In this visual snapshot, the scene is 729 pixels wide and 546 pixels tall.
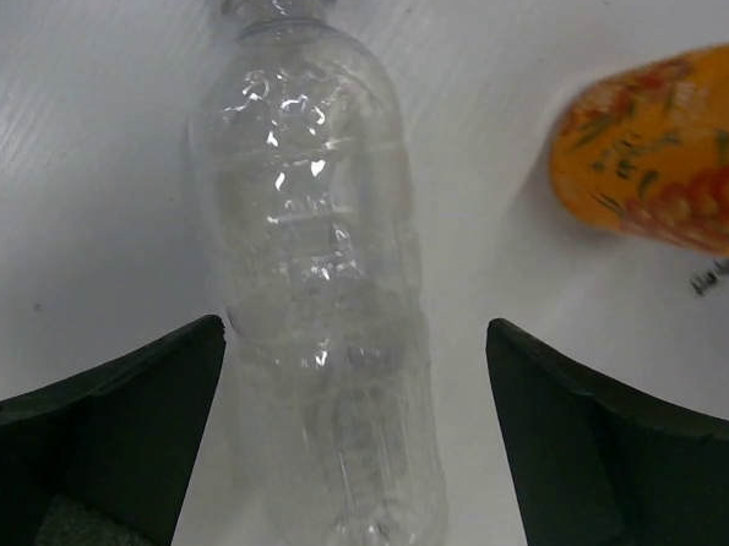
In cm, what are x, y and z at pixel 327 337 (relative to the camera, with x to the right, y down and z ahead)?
(-1.4, 2.5, 18.8)

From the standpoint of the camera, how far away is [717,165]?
0.410 feet

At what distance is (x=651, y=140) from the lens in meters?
0.14

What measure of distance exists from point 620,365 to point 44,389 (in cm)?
23.1

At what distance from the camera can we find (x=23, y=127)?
155 mm

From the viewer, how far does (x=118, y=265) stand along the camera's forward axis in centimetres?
17.2

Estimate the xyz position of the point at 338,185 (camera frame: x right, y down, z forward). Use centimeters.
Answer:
(-1.0, -3.3, 17.9)

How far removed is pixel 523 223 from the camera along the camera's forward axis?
19.9cm

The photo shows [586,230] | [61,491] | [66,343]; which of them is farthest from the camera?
[586,230]

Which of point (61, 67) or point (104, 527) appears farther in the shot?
point (61, 67)

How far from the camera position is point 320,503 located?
0.21 metres

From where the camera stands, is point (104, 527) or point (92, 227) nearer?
point (104, 527)

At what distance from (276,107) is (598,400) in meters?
0.14

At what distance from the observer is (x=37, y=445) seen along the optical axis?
69 millimetres

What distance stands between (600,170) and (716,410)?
0.567ft

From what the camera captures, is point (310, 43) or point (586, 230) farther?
point (586, 230)

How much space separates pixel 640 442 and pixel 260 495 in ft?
0.60

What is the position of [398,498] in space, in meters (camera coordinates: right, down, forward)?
(0.016, 0.103, 0.220)

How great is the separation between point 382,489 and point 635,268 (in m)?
0.15

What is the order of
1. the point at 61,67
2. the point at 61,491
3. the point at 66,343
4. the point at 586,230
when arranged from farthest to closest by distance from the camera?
the point at 586,230, the point at 66,343, the point at 61,67, the point at 61,491

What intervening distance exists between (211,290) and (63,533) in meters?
0.11

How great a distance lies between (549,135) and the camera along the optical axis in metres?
0.19

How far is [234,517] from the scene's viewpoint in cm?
20.9
